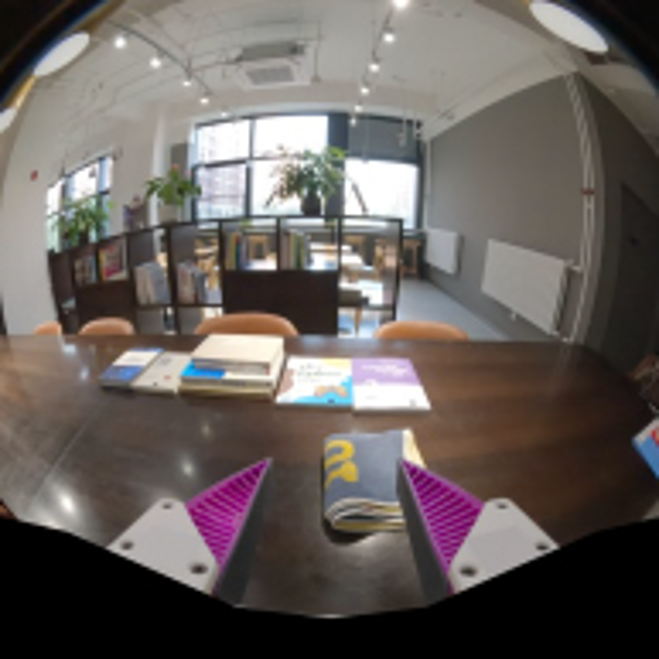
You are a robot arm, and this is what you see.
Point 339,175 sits 171.1 centimetres from the camera.
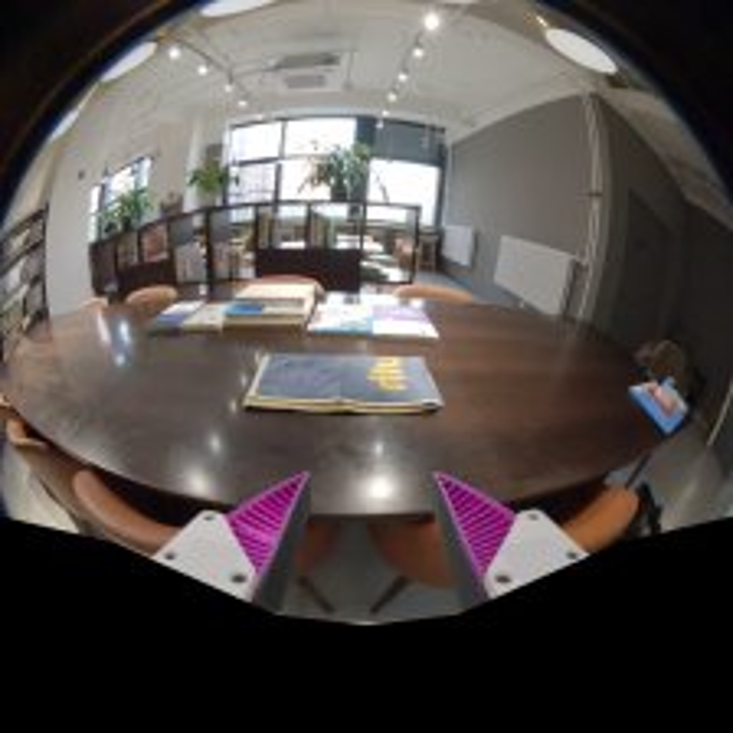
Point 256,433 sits 43.9 centimetres from the camera.
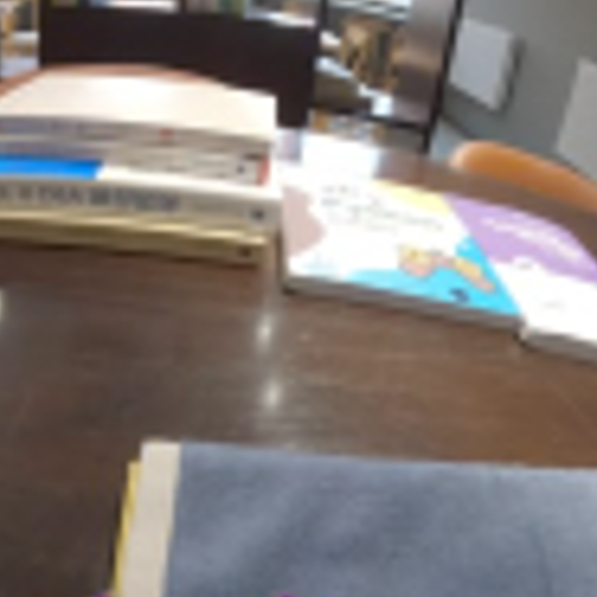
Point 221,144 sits 39.6 centimetres from the camera.
